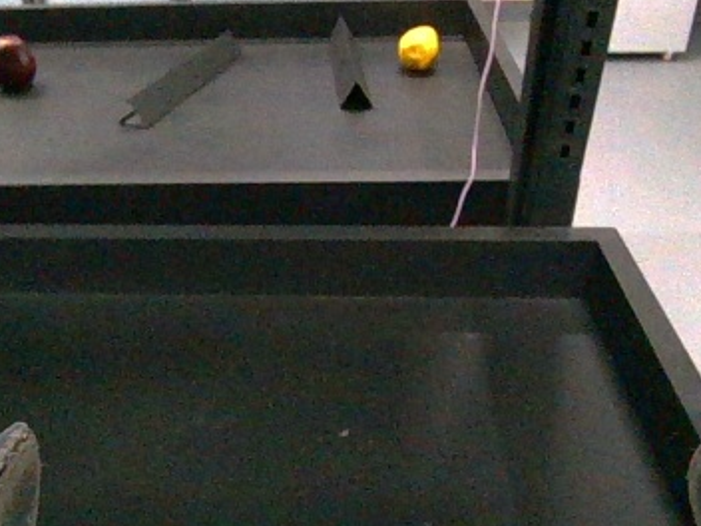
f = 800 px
please estimate depth for pixel <556, 90>
Roughly 75 centimetres
Check whether pixel <335, 343> lies at a greater depth than pixel <405, 216>.
No
Guess how far pixel <654, 329> is from the lens.
Roughly 68 centimetres
Can you measure pixel <405, 216> to pixel <654, 329>?
Roughly 31 centimetres
Pixel <10, 469> is it farther from camera than pixel <228, 497>?
No
